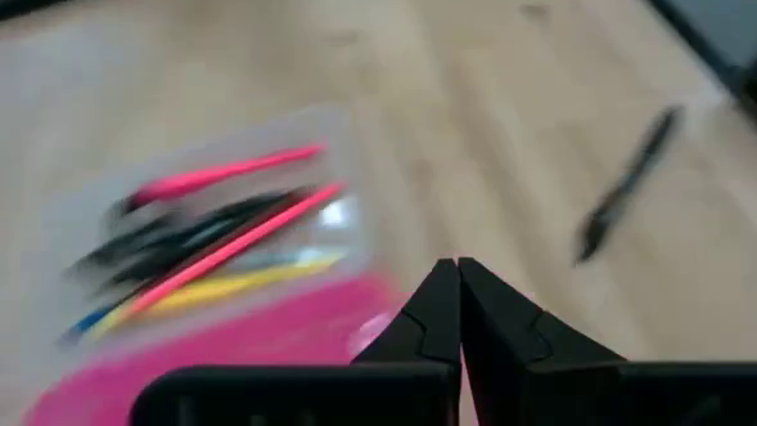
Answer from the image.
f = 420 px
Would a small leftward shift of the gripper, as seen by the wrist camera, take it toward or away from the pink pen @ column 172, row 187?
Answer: toward
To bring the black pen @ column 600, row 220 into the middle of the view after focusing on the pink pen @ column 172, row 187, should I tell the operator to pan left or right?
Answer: right
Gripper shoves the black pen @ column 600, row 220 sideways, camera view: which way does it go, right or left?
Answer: right
